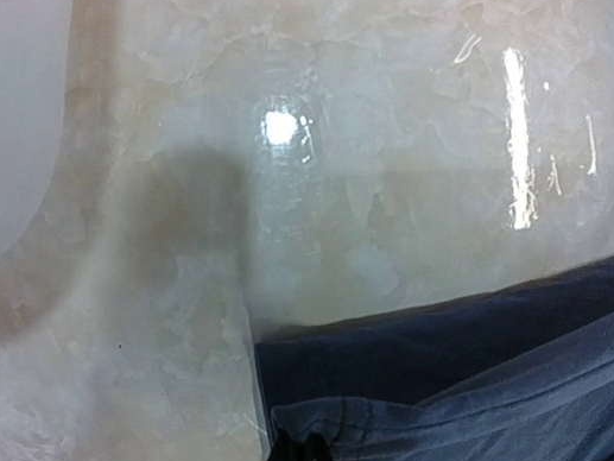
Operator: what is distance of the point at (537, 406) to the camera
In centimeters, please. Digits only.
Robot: 18.3
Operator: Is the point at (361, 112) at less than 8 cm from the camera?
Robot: No.
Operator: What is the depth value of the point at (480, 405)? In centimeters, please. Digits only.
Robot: 16.7
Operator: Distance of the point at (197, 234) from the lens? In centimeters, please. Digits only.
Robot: 15.1
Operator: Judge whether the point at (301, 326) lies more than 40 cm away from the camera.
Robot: No.
